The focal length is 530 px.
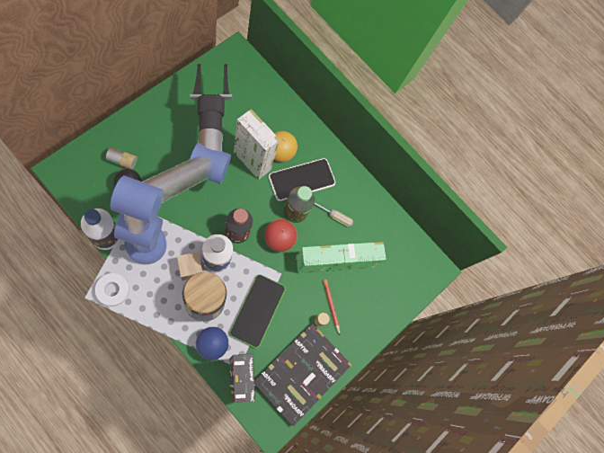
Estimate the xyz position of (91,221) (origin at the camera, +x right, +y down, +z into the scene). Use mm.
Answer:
(-411, -10, 1021)

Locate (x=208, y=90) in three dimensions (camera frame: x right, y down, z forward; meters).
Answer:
(-0.234, -0.338, 1.310)

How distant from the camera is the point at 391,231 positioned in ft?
4.224

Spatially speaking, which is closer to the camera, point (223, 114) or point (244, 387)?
point (244, 387)

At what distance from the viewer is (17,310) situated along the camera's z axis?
181.5cm

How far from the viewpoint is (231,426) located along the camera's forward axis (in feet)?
6.011

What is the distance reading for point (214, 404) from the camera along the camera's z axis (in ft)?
6.046

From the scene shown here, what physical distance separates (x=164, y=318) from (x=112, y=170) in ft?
1.196

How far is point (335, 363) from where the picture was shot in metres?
1.158

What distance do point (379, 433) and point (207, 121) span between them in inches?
28.57

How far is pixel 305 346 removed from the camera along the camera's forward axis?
115.7cm

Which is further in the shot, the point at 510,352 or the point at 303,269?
the point at 303,269

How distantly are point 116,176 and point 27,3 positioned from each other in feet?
1.229

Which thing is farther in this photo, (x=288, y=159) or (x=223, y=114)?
(x=288, y=159)

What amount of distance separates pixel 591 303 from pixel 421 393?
1.238ft

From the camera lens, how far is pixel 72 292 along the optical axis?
1863 millimetres

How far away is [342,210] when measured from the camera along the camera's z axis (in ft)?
4.203
